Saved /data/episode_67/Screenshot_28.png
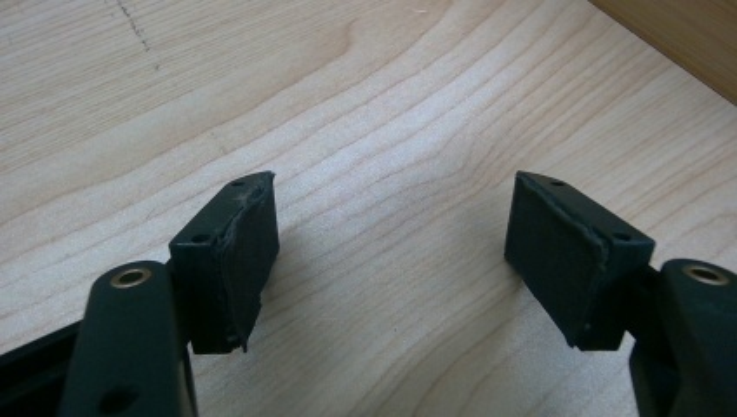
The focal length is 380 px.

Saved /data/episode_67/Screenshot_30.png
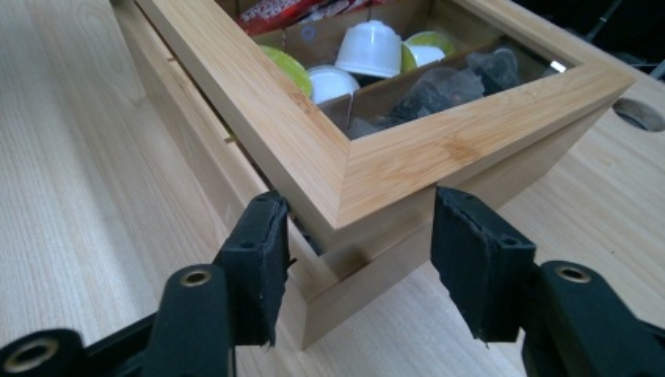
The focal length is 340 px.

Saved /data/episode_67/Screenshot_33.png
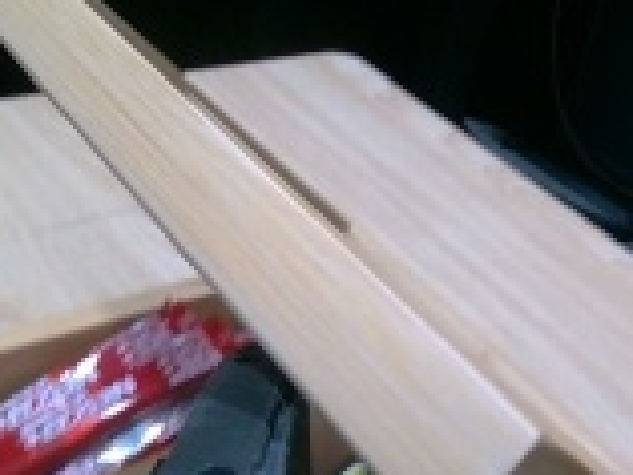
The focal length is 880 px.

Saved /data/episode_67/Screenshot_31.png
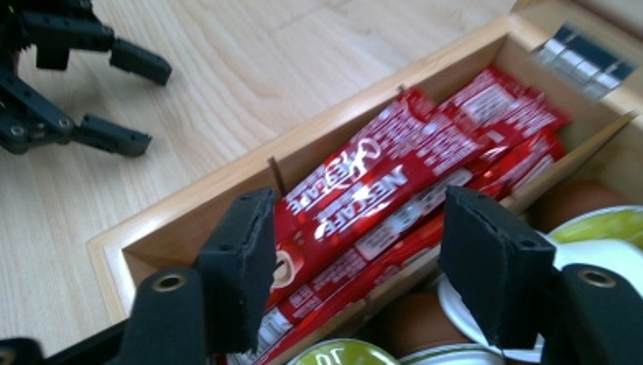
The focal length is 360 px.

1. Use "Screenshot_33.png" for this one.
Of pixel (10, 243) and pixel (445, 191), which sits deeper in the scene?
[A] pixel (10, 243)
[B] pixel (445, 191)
[B]
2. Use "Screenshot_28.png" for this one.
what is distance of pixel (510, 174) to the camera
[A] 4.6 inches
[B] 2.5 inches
[A]
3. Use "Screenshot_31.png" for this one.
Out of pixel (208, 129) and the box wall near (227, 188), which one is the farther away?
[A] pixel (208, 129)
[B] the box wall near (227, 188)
[A]
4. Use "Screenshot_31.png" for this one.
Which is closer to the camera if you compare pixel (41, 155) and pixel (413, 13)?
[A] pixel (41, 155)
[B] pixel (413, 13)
[A]
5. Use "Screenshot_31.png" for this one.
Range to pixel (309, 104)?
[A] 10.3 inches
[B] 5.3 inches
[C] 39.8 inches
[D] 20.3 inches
[A]
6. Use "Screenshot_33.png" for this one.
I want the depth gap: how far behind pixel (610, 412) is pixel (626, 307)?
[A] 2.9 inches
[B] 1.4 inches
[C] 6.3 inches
[A]
